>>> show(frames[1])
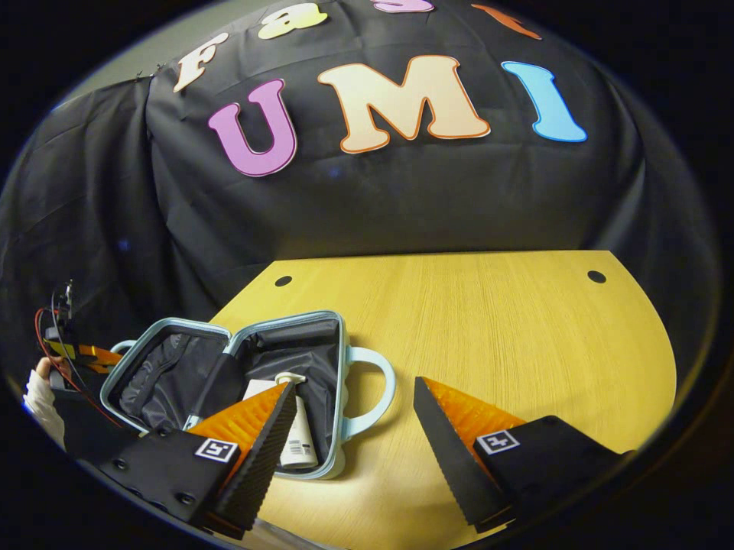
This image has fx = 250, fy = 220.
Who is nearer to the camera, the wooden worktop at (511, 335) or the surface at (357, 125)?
The wooden worktop at (511, 335)

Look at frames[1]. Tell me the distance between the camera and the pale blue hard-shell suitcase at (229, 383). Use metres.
0.334 m

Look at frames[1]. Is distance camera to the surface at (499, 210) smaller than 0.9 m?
Yes

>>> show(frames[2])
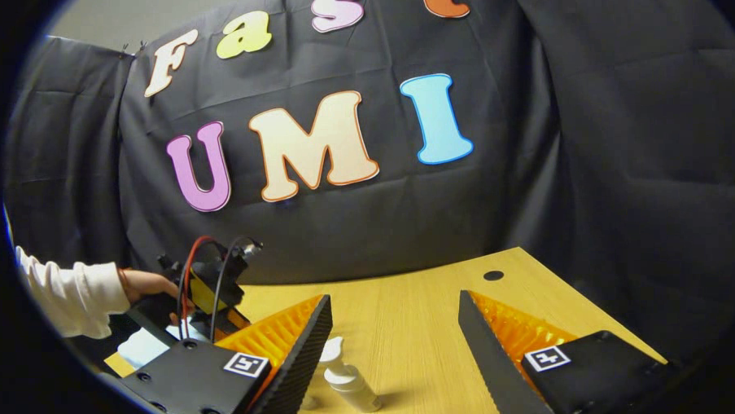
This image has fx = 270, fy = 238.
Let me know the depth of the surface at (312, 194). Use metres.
0.783 m

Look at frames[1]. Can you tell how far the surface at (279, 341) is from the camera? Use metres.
0.429 m

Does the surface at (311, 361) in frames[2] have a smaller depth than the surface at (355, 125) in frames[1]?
Yes

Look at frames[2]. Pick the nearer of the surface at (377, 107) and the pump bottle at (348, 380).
The pump bottle at (348, 380)

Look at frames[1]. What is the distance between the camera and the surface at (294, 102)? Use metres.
0.483 m

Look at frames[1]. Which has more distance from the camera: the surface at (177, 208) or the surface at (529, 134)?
The surface at (177, 208)

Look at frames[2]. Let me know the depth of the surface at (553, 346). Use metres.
0.065 m

